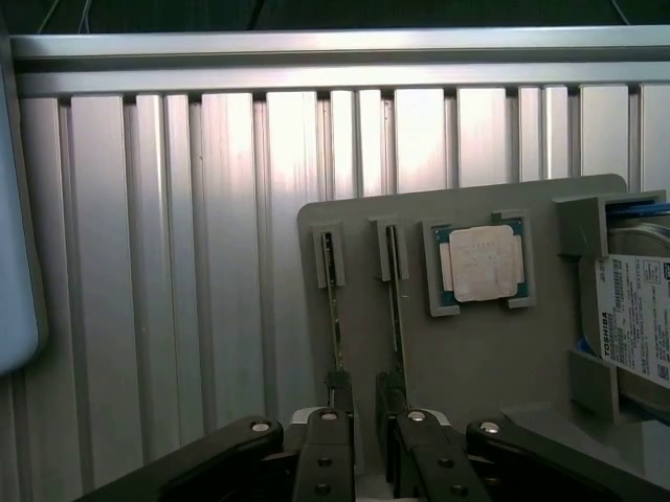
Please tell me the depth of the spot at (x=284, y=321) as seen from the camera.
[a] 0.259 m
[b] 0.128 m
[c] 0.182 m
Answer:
a
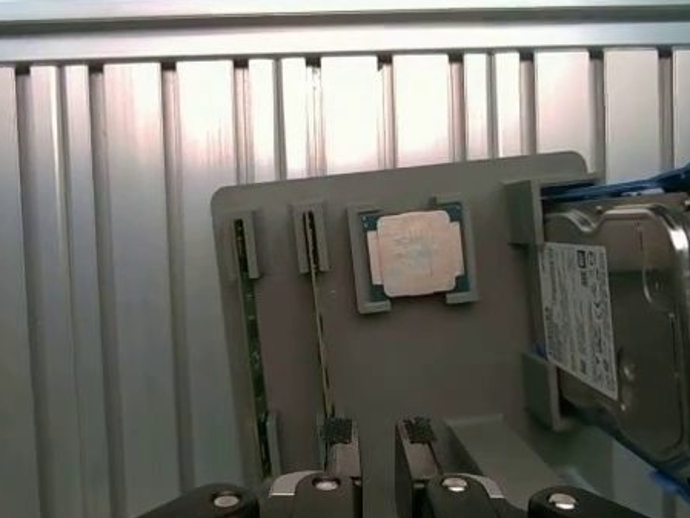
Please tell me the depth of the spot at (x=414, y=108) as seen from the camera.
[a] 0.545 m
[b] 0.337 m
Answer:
b
